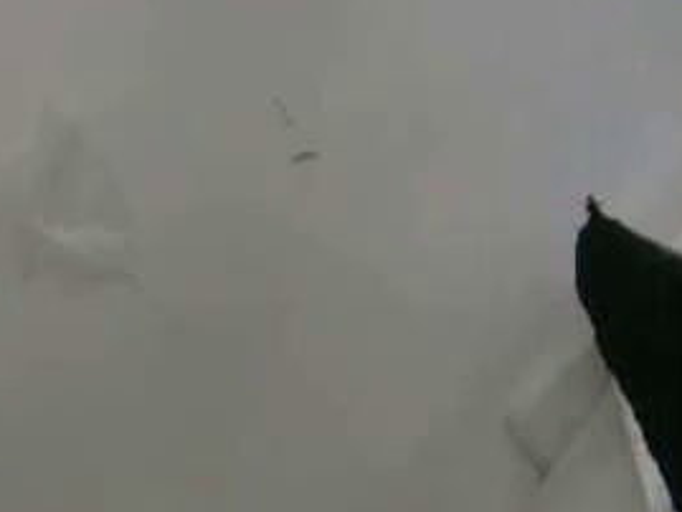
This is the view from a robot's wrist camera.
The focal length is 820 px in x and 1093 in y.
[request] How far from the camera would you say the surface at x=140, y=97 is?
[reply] 405 mm
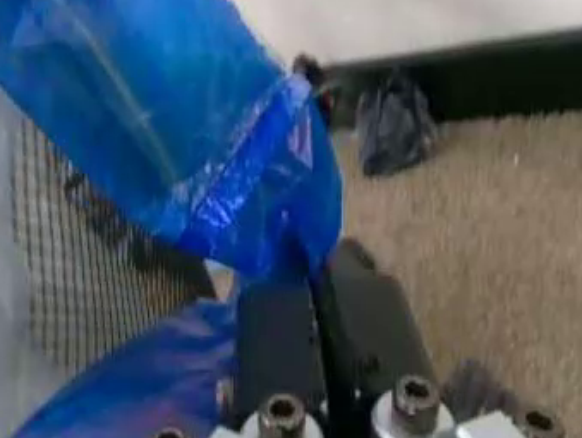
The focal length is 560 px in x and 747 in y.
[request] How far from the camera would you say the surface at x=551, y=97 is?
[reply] 435 mm
